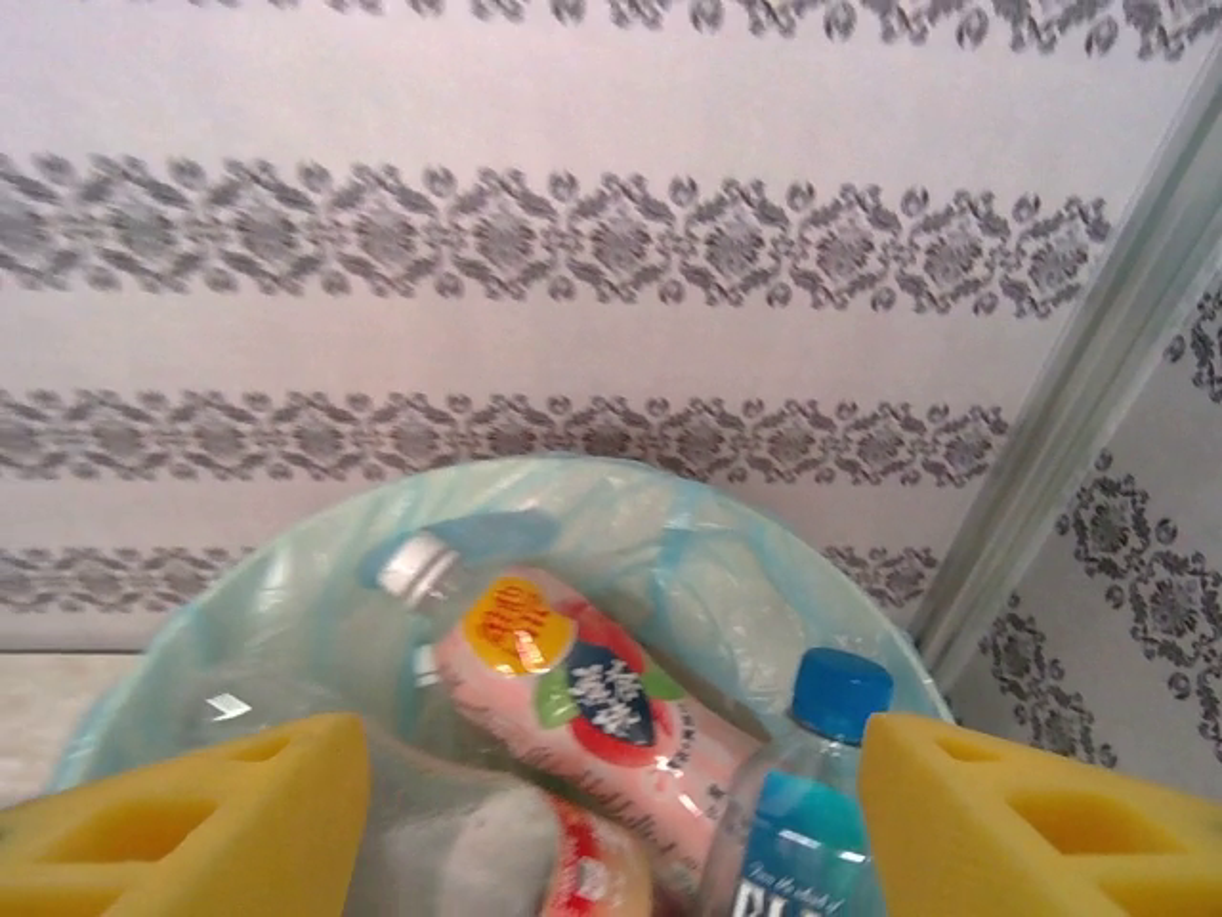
Reading this image like a line of English text, which would you reach first, the white cap located at (422,558) or the blue cap located at (842,686)? The white cap
To place a cup beside the blue cap located at (842,686) on the side away from the white cap located at (422,558), should it go left or right of the blue cap located at (842,686) in the image? Right
